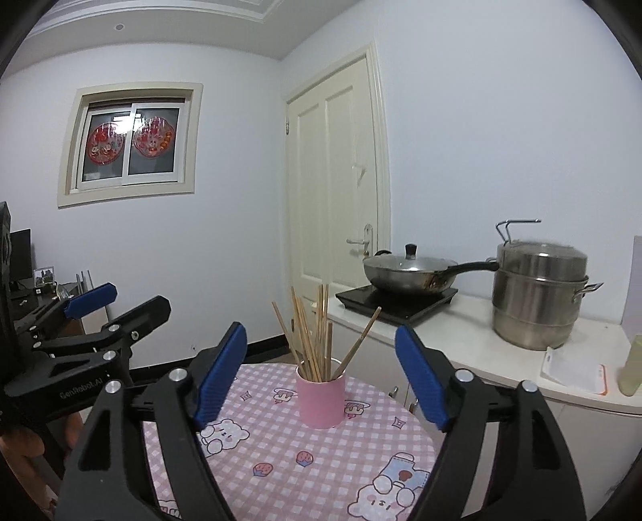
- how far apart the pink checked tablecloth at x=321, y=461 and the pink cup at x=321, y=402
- 100mm.
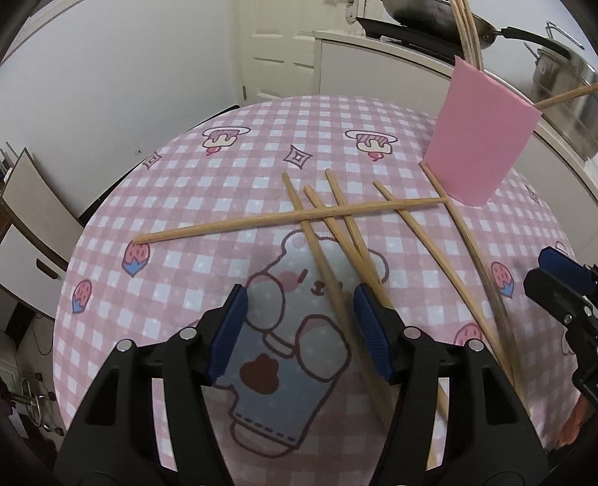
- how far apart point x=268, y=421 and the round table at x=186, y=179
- 186mm.
